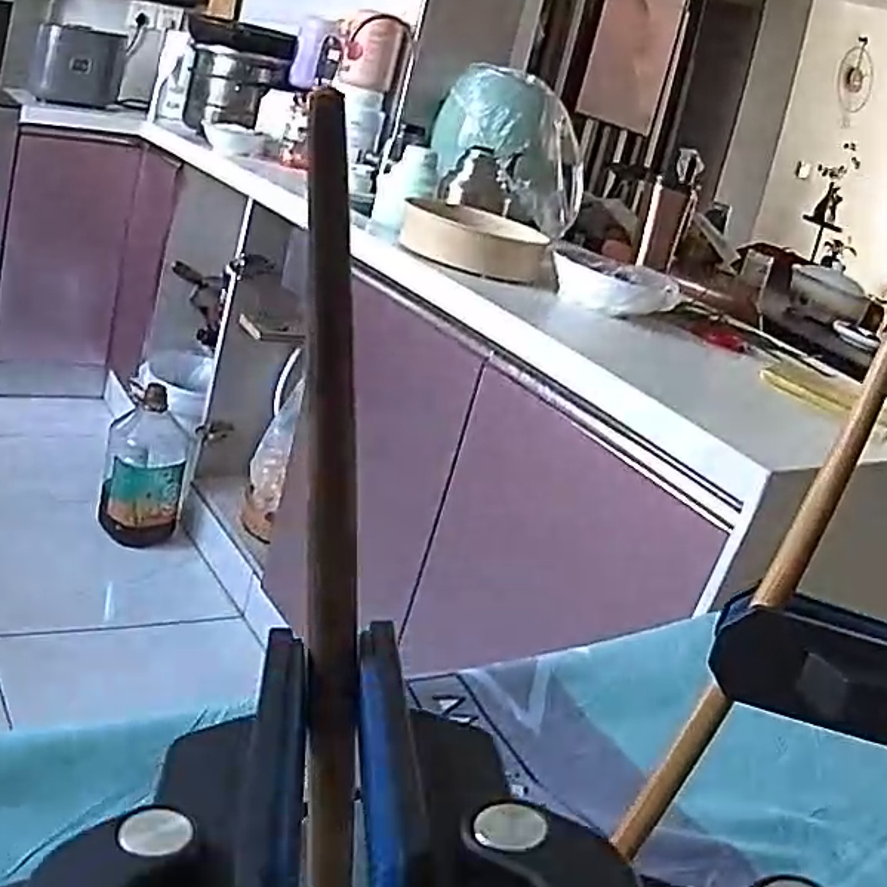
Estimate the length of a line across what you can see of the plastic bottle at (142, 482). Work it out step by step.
Physical size: about 34.9 cm
Edge pixels: (134, 545), (157, 383)
Apparent size = sqrt((157 - 134)^2 + (545 - 383)^2) = 164 px
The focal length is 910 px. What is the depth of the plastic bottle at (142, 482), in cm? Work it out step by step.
Depth = focal length * physical size / apparent size = 910 * 34.9 / 164 = 193.7 cm
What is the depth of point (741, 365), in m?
1.164
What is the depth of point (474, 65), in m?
1.740
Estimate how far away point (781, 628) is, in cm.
16.9
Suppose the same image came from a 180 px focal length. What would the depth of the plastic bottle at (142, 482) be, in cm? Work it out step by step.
Depth = focal length * physical size / apparent size = 180 * 34.9 / 164 = 38.3 cm
